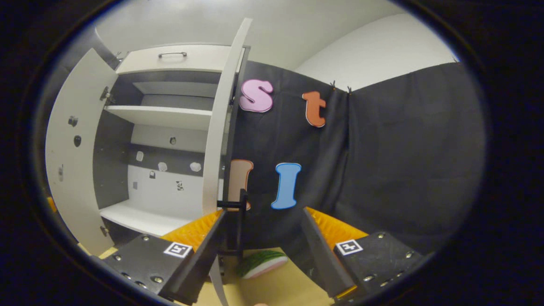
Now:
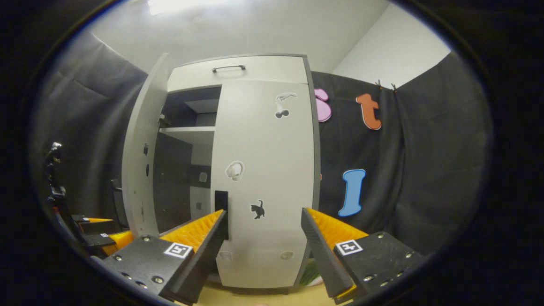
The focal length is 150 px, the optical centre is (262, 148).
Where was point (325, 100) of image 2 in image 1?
[269, 92]
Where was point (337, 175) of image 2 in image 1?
[270, 166]
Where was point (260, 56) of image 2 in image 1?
[206, 44]
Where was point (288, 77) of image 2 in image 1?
[222, 65]
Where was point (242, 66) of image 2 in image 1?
[183, 53]
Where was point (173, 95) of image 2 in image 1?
[123, 76]
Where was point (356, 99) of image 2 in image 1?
[303, 95]
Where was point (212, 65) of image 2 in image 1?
[160, 51]
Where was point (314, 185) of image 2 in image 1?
[224, 170]
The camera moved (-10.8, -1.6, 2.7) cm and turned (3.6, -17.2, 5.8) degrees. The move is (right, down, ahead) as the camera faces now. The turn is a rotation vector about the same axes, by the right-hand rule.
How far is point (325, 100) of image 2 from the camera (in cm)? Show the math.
Same point in image 1: (269, 92)
Lens distortion: too large to triangulate
Depth ≈ 73.1 cm
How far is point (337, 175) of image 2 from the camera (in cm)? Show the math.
Same point in image 1: (270, 166)
Lens distortion: too large to triangulate
Depth ≈ 70.3 cm
